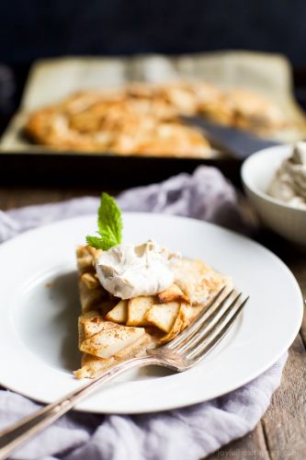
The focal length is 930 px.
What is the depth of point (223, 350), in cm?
58.7
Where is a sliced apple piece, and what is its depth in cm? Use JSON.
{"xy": [111, 340], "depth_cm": 58.7}
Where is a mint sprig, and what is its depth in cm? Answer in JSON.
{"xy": [107, 224], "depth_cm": 65.9}
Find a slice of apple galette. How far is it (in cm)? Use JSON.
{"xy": [133, 294], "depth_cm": 61.0}
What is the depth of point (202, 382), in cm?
55.5
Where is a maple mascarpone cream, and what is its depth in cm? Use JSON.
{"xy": [136, 270], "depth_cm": 61.4}
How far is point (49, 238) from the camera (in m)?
0.719
